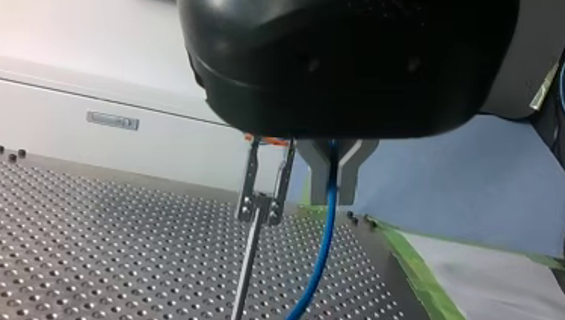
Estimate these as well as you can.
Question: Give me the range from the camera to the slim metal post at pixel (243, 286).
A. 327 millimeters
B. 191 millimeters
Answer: A.

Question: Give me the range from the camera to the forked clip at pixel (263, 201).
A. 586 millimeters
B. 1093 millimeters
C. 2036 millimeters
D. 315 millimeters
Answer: D.

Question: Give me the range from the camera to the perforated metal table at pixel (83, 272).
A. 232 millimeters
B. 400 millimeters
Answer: B.

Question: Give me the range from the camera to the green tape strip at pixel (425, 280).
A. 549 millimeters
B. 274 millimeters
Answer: A.

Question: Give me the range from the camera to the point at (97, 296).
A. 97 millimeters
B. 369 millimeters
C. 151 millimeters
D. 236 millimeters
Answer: B.

